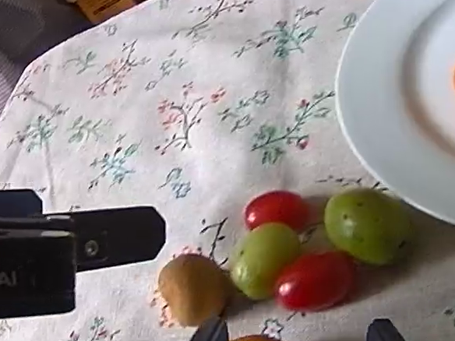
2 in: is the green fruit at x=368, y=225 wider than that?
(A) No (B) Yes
A
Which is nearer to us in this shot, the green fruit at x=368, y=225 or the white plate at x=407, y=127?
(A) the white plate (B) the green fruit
B
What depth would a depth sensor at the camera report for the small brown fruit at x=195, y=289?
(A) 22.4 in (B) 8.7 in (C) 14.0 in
B
